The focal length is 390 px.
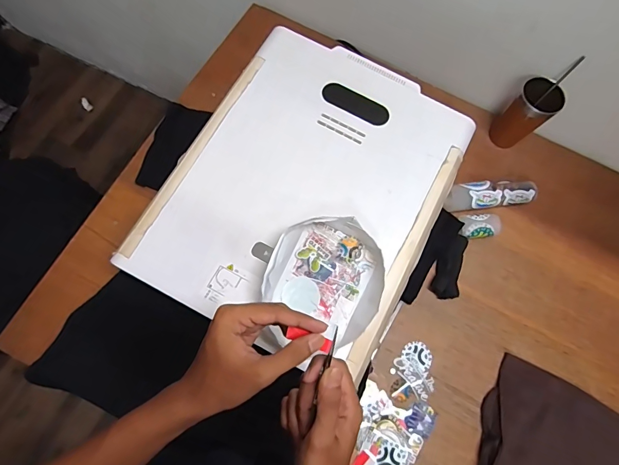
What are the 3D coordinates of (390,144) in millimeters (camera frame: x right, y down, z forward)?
(134, -146, 646)

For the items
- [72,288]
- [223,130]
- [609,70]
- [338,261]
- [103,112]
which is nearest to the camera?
[338,261]

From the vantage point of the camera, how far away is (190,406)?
1.105 feet

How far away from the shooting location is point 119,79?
176.0 cm

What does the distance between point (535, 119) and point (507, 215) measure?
19.8cm

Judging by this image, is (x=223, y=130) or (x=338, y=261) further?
(x=223, y=130)

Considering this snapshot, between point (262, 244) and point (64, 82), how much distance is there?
1.698 metres

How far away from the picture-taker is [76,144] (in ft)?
5.498

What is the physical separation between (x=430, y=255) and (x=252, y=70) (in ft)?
1.568

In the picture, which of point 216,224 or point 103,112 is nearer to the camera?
point 216,224

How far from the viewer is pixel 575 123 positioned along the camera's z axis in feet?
3.407

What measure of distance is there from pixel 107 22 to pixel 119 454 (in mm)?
1923

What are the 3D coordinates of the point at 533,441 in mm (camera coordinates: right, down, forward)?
(388, 361, 674)

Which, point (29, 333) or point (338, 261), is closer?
point (338, 261)

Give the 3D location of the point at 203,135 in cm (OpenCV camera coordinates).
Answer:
(-17.3, -15.9, 63.8)

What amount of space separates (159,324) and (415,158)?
1.624ft

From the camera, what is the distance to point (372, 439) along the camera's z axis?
667 mm

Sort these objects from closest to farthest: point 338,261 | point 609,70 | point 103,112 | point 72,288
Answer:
point 338,261
point 72,288
point 609,70
point 103,112

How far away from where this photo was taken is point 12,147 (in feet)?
5.353

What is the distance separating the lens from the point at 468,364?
722mm

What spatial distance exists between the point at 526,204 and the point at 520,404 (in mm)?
400

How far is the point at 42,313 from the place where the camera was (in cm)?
68.3

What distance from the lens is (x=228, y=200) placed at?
60.4 cm
